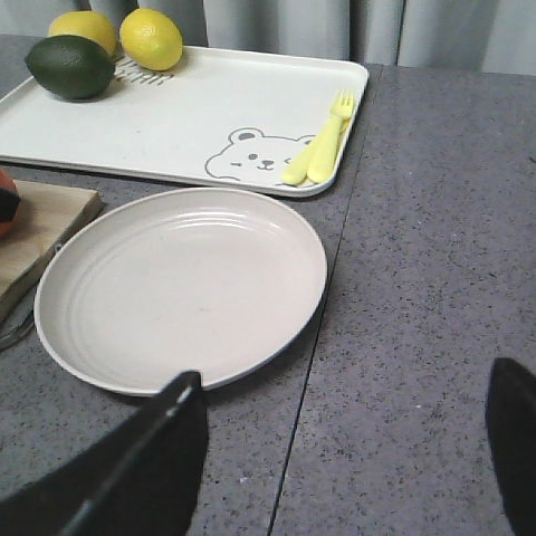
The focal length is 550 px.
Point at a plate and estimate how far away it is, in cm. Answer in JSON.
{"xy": [179, 290], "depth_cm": 41.2}
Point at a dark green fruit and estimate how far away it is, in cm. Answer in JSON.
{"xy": [69, 65], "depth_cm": 57.5}
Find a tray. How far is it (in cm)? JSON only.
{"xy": [156, 124], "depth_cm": 58.2}
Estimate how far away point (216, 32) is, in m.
0.711
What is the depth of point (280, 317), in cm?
38.6
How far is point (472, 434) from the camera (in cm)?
32.9
